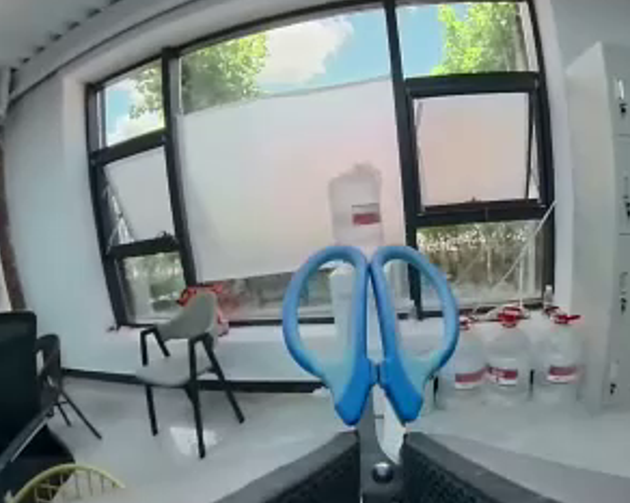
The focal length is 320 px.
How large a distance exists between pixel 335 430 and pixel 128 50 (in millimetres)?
3343

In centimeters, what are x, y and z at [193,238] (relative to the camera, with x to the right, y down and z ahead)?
(-107.1, -11.9, 287.1)

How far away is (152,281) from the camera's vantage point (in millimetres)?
3140

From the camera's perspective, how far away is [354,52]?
225.6 cm

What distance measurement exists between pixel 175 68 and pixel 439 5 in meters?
2.199

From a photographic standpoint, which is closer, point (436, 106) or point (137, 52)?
point (436, 106)

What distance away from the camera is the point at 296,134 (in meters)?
2.478

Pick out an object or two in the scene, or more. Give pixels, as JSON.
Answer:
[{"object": "scissors", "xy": [374, 342]}, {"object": "big window", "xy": [316, 182]}]

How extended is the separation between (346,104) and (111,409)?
3047mm

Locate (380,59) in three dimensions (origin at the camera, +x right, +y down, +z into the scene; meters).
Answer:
(0.439, -1.428, 2.210)

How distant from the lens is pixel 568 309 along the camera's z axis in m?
1.735

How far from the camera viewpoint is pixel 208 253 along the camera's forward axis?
9.374ft

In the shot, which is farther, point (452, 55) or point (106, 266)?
point (106, 266)

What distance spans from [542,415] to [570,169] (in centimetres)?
154.3

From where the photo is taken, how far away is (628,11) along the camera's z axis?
133.3 centimetres

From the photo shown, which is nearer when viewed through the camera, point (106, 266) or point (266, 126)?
point (266, 126)

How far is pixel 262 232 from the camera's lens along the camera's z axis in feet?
8.821

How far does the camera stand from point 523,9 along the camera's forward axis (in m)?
1.817
